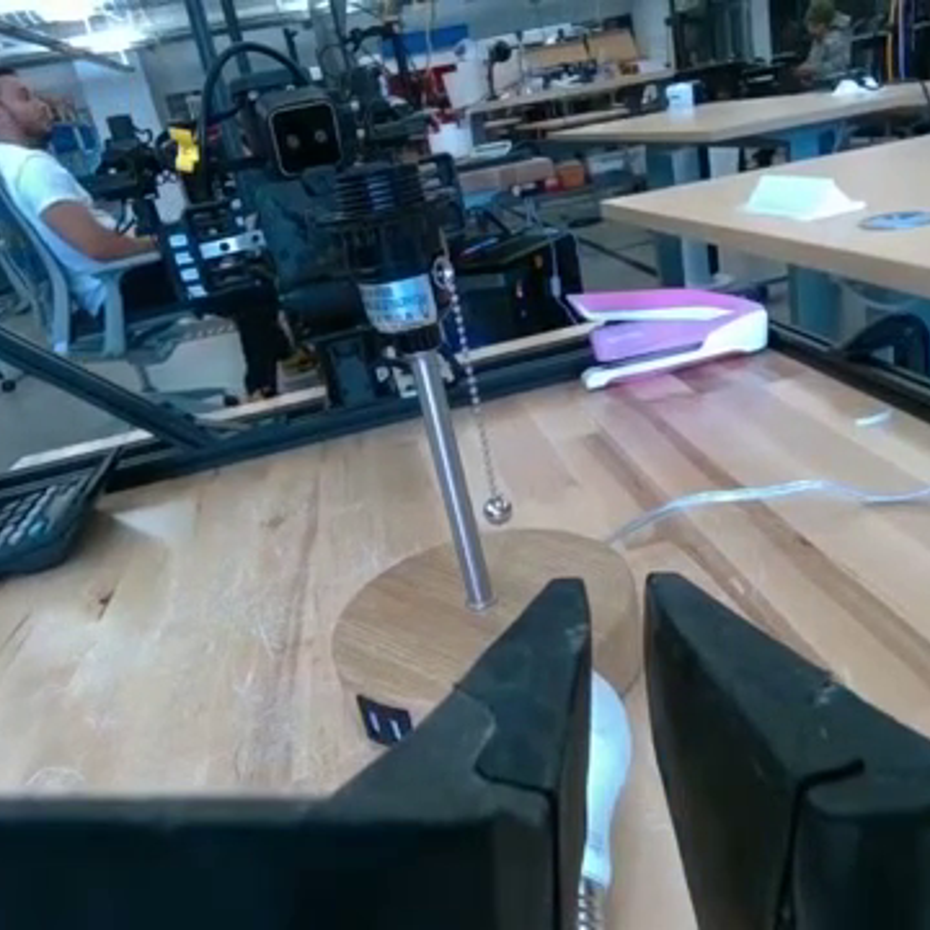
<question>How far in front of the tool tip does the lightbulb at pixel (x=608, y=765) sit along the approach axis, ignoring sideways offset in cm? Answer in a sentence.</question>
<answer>The forward offset of the lightbulb at pixel (x=608, y=765) from the gripper's fingertips along the gripper's axis is 12.4 cm.</answer>
